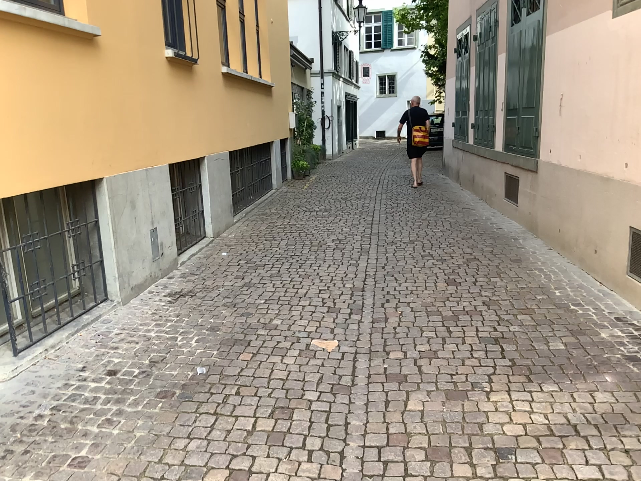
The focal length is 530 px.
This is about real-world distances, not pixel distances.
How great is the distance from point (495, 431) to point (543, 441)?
0.21 meters

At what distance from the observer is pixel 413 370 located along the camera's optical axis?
318 centimetres

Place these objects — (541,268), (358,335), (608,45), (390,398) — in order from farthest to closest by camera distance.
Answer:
(541,268) → (608,45) → (358,335) → (390,398)

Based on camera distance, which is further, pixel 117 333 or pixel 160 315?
pixel 160 315

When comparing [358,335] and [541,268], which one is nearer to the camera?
[358,335]

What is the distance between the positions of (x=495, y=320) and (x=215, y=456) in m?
2.26

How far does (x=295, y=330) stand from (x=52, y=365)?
157 cm

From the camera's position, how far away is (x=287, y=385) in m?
3.05

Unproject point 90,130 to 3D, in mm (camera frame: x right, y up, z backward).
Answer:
(-1625, 798, -3852)

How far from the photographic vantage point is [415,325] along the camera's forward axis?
3826 millimetres

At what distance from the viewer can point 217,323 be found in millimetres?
3938

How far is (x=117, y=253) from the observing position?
4289 millimetres

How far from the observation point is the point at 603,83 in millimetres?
4176

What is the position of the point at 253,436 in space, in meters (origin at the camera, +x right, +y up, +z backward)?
(-0.30, -0.94, -2.57)

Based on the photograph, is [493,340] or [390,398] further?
[493,340]

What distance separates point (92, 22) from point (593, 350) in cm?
404

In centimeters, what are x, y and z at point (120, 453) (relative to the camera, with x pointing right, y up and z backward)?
(-89, -97, -244)

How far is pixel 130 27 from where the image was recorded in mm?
4379

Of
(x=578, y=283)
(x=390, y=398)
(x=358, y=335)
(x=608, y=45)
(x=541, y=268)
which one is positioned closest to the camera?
(x=390, y=398)

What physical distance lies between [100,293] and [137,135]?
136 centimetres

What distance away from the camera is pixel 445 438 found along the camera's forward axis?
8.20 ft

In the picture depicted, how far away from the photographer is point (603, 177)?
4.28m

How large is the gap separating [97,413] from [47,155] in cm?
167
